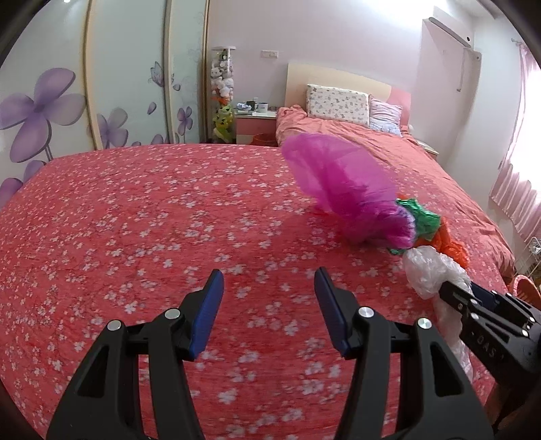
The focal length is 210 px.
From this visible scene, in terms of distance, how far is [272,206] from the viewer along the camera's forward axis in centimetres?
26.0

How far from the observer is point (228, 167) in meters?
0.335

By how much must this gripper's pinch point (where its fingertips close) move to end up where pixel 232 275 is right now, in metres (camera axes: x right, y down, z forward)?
(-0.032, 0.013, 0.048)

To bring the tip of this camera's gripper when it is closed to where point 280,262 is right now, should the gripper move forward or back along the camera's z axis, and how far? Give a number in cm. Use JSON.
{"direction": "forward", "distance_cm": 6.4}

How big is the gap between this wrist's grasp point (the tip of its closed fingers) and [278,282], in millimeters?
51

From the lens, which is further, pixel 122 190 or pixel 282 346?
pixel 122 190

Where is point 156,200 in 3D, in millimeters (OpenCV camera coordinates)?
(-152, -28, 251)

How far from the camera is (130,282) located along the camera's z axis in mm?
155

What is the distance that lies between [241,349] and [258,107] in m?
2.204

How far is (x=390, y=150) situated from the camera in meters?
1.395

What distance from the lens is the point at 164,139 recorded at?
4.544ft

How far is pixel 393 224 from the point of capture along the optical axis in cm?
17.4

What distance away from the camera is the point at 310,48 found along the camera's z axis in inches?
62.65

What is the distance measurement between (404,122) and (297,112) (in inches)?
53.43

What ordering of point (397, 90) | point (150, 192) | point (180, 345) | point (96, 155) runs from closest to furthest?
point (180, 345), point (150, 192), point (96, 155), point (397, 90)

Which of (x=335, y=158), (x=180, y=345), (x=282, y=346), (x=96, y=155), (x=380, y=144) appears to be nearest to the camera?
(x=180, y=345)

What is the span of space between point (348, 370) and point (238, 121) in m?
2.064

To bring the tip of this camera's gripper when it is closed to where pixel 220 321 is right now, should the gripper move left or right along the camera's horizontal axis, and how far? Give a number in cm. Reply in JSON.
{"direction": "left", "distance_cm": 3.7}

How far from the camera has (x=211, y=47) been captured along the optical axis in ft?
5.148

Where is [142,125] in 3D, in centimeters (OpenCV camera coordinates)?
(-81.6, -61.4, 106.0)

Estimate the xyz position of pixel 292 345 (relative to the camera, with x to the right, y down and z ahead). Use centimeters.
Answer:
(1.7, 9.1, 13.4)

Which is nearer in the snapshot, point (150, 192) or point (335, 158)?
point (335, 158)

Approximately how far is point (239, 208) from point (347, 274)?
144 mm

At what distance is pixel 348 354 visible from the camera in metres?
0.061

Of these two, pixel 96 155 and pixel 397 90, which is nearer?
pixel 96 155

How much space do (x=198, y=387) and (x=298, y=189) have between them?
0.265 m

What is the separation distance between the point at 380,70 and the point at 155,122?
7.656 feet
